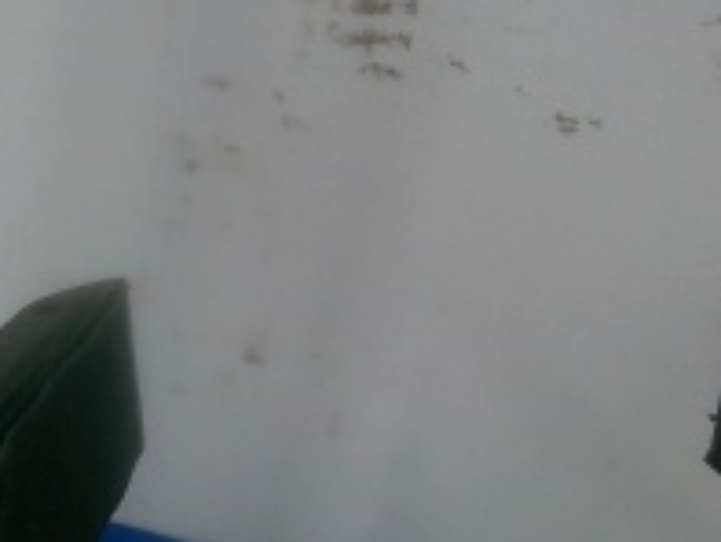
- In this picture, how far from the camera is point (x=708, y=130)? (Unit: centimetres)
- 28 centimetres.
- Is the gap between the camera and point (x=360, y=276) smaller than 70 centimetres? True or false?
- True.
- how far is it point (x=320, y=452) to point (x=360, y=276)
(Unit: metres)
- 0.07 metres.
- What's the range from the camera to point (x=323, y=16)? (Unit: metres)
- 0.28 metres.
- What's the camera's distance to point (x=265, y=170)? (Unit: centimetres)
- 29 centimetres.
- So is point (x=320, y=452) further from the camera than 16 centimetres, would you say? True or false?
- True.
